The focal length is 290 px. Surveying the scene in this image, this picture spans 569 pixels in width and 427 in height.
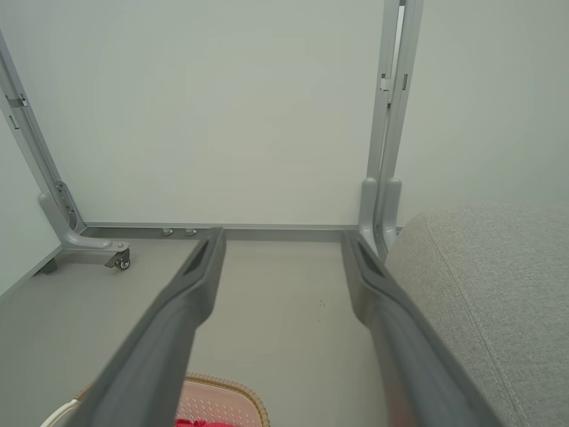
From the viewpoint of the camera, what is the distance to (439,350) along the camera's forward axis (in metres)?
0.07

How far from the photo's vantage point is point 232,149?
802mm

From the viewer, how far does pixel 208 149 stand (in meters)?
0.81

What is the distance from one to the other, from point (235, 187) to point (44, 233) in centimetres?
56.0

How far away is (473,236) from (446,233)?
34 millimetres

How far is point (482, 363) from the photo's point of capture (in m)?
0.27

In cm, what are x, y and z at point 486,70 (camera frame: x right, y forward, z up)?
(45.4, 65.8, 32.2)

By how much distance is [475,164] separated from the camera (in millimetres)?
767

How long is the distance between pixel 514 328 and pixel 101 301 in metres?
0.88

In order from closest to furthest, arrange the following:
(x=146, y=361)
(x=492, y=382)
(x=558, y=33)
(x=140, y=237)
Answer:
1. (x=146, y=361)
2. (x=492, y=382)
3. (x=558, y=33)
4. (x=140, y=237)

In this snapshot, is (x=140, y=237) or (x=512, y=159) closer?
(x=512, y=159)

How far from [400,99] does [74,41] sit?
2.675 feet

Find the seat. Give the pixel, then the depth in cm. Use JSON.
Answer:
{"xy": [520, 296], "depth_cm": 29.4}

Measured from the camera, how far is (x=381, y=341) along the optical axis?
7.5 cm

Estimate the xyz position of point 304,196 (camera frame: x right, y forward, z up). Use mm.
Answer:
(58, 858, 51)

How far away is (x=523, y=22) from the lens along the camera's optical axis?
1.988 feet

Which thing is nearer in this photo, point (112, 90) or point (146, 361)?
point (146, 361)

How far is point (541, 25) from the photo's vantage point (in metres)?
0.61
